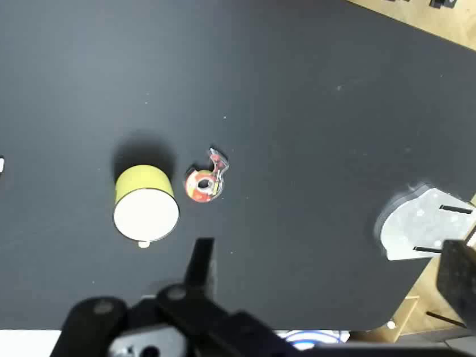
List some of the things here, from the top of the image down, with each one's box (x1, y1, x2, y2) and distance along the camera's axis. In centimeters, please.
1. red tape dispenser: [185, 148, 229, 203]; 69.6 cm
2. yellow mug: [113, 165, 179, 248]; 60.4 cm

